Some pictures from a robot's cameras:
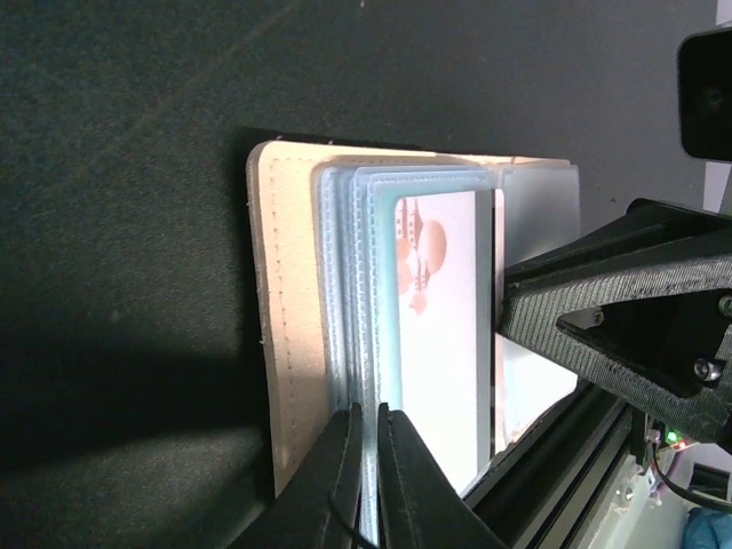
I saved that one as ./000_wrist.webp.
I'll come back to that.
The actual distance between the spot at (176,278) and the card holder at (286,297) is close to 2.0 cm.
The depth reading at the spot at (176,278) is 7.4 cm.
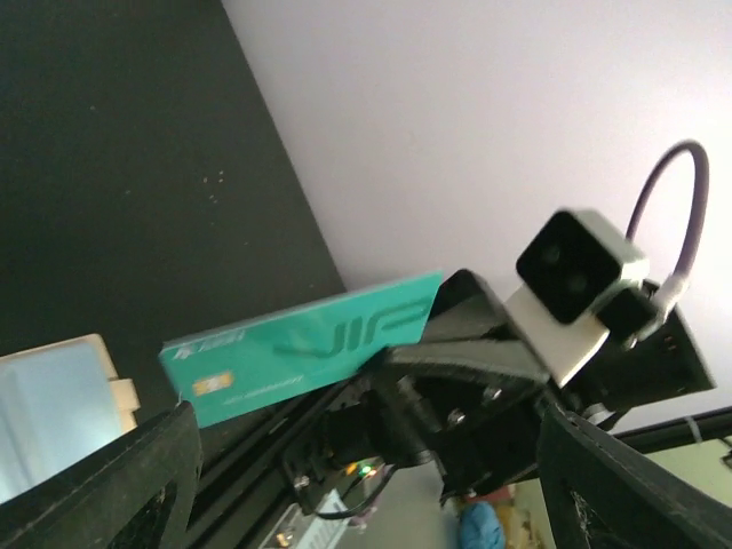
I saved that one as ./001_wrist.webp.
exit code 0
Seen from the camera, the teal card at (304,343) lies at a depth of 13.5 cm.
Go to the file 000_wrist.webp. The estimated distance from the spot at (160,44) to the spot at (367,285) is 5.5 cm.
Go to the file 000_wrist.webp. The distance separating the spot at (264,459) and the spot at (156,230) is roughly 5.0 cm.
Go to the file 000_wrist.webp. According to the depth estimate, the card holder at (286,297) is 8.5 cm from the camera.
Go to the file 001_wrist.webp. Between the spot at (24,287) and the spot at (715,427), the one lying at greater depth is the spot at (715,427).
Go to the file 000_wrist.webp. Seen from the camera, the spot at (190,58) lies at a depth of 7.3 cm.
